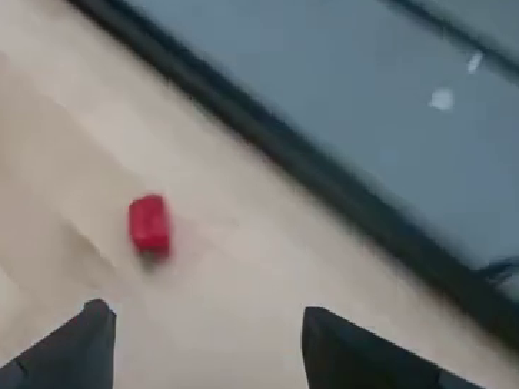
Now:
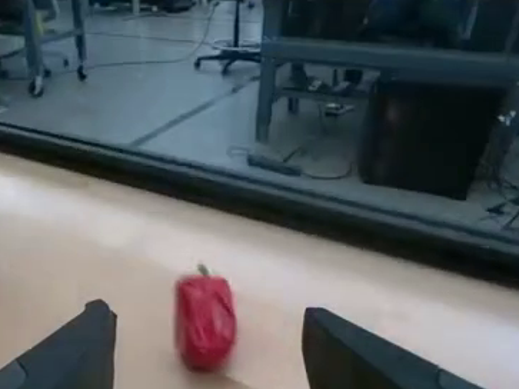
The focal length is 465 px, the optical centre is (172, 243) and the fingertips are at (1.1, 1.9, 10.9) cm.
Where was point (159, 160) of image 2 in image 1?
[143, 32]
